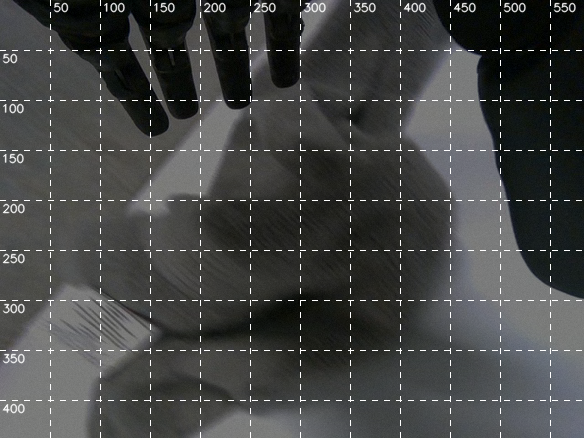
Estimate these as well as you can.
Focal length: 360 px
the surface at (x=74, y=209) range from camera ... 66 cm
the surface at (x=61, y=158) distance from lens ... 64 cm
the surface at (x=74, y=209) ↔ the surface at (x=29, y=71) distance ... 24 cm
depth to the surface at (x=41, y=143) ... 62 cm
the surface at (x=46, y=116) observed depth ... 62 cm
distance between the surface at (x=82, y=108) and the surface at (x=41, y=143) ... 10 cm
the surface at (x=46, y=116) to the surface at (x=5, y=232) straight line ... 21 cm
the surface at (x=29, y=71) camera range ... 61 cm
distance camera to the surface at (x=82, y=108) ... 66 cm
